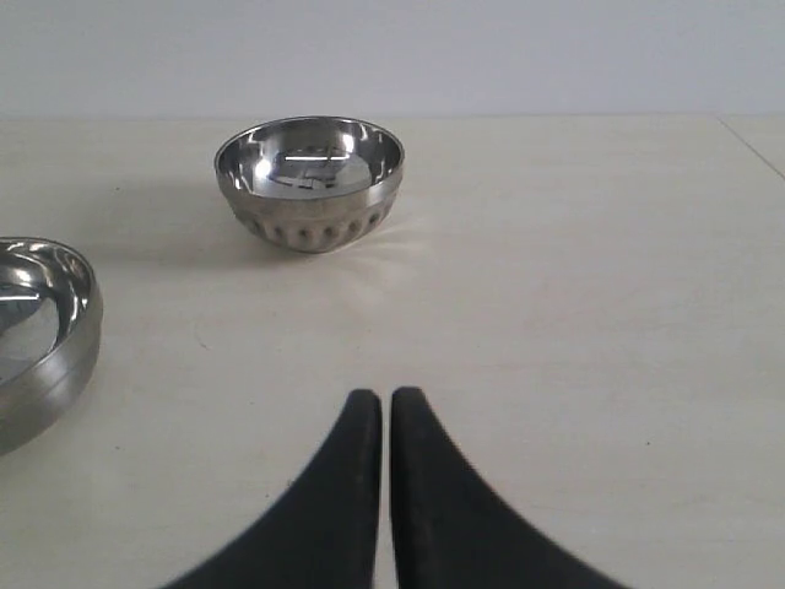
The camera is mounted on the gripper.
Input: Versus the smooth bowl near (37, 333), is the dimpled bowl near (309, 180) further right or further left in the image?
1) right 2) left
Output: 1
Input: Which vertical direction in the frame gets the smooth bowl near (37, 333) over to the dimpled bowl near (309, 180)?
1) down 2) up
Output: 2
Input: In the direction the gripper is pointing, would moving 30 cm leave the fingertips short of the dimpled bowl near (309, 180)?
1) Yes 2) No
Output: 1
